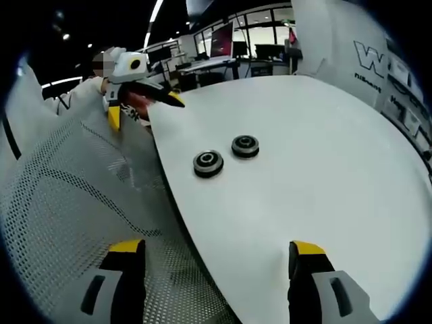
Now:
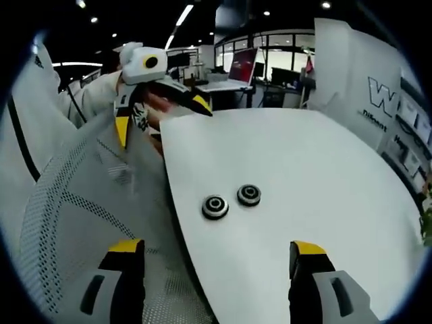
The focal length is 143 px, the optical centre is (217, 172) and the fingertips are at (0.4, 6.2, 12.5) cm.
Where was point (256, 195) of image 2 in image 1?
[252, 144]
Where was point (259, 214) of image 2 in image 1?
[258, 165]
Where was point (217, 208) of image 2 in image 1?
[209, 162]
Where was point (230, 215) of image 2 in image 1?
[226, 169]
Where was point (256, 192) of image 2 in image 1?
[252, 141]
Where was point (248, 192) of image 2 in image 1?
[243, 141]
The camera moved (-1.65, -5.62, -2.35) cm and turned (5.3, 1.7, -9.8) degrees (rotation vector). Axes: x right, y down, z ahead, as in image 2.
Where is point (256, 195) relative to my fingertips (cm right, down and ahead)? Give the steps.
Same point in image 1: (252, 144)
Lens distortion: small
Corrected for the turn = (252, 144) rotated by (-5.3, -1.7, 9.8) degrees = (250, 163)
Disparity in y = 163 - 195 = -32 px
Pixels from centre = 163 - 172 = -9 px
Depth = (focal length · move down - pixels from centre · move ahead) / disparity = (143 · (-5.62) - (-9) · (-2.35)) / (-32) = (-803.66 - 21.15) / (-32) = -824.81 / (-32) = 25.8 cm
Right of the camera ≈ 7.2 cm
Down from the camera ≈ 4.2 cm
From the fingertips = (right, down, depth) - fingertips = (7.2, 4.2, 25.8) - (0.4, 6.2, 12.5) = (6.8, -2.0, 13.3) cm
Between the fingers? no
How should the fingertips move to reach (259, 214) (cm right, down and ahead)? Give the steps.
Same point in image 1: (258, 165)
Lens distortion: too large to triangulate
Depth ≈ 23.9 cm
Right of the camera ≈ 7.4 cm
Down from the camera ≈ 7.4 cm
From the fingertips = (right, down, depth) - fingertips = (7.4, 7.4, 23.9) - (0.4, 6.2, 12.5) = (7.0, 1.2, 11.4) cm
Between the fingers? no
